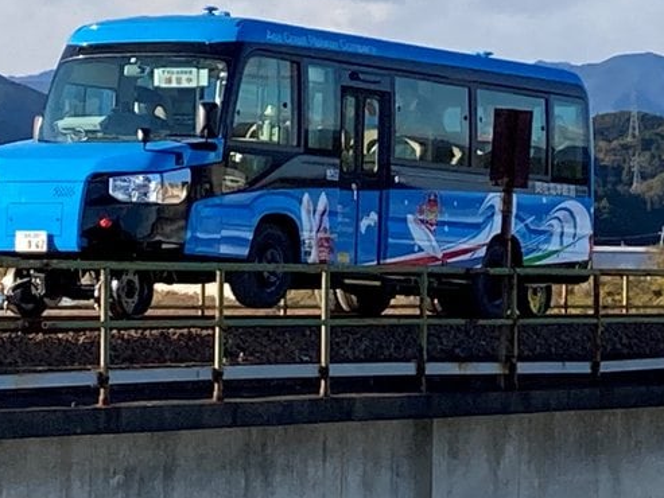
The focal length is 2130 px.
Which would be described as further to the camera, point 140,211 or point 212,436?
point 140,211

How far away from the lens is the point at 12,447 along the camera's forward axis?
551 inches

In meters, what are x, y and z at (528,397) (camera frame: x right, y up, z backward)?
(1.62, -1.22, -17.57)

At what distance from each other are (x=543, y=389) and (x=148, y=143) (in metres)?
4.97

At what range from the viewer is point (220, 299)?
1608cm

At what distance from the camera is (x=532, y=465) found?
18.1 meters

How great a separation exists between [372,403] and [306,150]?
21.9 ft

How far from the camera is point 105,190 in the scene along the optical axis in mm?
20024

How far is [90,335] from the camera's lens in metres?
18.6

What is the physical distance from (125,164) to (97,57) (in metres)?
2.42

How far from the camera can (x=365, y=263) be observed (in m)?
23.4

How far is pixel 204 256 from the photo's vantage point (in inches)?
810

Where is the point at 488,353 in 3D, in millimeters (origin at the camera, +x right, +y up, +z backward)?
(1552, -1035, -21207)

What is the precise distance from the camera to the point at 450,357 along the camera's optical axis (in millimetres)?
20504

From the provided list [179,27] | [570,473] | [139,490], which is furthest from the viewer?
[179,27]

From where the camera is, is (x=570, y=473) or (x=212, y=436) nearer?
(x=212, y=436)

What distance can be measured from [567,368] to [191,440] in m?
5.41

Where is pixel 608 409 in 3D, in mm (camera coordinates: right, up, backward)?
(2430, -1414, -18814)

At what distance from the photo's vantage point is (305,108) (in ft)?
73.9

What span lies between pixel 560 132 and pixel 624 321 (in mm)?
7558

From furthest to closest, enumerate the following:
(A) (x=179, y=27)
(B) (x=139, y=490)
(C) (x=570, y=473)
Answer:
1. (A) (x=179, y=27)
2. (C) (x=570, y=473)
3. (B) (x=139, y=490)

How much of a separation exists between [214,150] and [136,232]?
1378 mm

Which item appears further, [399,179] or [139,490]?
[399,179]
